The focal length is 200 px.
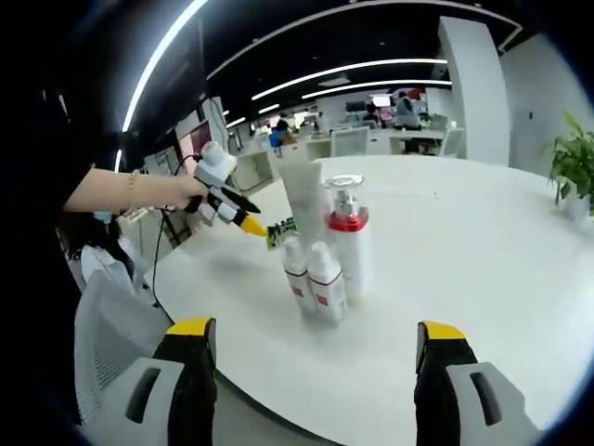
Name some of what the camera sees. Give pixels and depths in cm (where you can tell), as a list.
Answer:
- red collar (347, 222): 19.3 cm
- grey chair (107, 338)
- tall white tube (302, 200): 21.6 cm

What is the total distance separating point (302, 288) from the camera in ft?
0.712

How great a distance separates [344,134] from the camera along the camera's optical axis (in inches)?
66.89

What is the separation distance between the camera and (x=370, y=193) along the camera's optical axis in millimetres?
571

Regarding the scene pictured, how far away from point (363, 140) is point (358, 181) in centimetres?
195.1

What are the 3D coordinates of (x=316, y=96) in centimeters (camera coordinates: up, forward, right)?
(407.9, 489.2, 21.3)

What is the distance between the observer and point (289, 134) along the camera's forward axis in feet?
9.467

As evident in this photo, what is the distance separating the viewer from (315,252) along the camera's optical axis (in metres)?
0.181

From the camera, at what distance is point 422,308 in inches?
8.48

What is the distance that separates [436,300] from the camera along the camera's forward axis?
0.217 meters

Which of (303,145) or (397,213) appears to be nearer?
(397,213)

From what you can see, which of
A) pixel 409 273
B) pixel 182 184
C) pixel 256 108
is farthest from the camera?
pixel 256 108

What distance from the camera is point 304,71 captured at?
377.1 centimetres

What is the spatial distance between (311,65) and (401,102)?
2321 mm

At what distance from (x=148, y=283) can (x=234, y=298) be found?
0.325 meters

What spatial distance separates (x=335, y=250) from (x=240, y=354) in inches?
7.32

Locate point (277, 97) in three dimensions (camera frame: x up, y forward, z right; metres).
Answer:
(4.006, 4.795, -0.952)

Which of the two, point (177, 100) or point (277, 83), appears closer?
point (177, 100)
